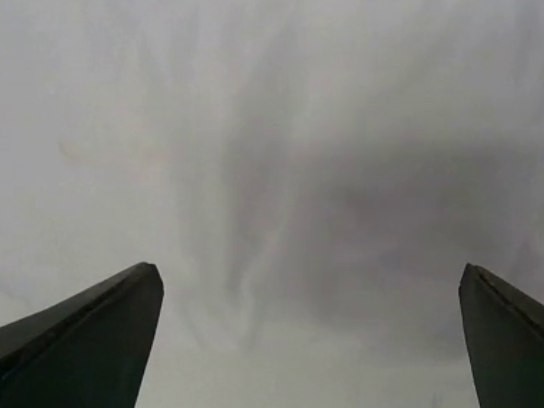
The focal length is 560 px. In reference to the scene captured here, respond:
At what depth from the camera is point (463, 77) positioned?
8.80 inches

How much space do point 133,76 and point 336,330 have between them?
0.160 m

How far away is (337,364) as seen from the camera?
0.995 feet

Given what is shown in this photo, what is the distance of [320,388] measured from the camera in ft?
1.030

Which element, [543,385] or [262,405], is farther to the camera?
[262,405]

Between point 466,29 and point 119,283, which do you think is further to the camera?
point 466,29

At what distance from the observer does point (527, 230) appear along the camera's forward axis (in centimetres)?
24.5

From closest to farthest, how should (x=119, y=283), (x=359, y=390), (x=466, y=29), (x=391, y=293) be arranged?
(x=119, y=283) → (x=466, y=29) → (x=391, y=293) → (x=359, y=390)

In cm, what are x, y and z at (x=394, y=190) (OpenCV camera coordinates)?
(5.6, -0.6, 25.2)

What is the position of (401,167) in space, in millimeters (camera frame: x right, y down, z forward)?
(58, -16, 247)

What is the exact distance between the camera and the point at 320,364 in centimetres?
30.6

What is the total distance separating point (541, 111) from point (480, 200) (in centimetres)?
4.7

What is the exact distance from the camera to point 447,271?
263mm

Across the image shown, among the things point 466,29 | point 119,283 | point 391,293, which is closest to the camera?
point 119,283

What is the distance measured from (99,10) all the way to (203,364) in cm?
19.4

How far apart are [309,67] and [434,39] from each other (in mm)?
53

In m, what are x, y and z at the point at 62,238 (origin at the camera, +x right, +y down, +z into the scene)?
(-0.110, 0.019, 0.309)

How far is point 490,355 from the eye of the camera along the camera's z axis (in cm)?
11.8

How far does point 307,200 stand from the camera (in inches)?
10.43

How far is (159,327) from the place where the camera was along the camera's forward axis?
32.1cm

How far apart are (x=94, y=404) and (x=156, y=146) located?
173mm

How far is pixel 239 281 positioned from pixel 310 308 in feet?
0.131

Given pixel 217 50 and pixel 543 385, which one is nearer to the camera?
pixel 543 385
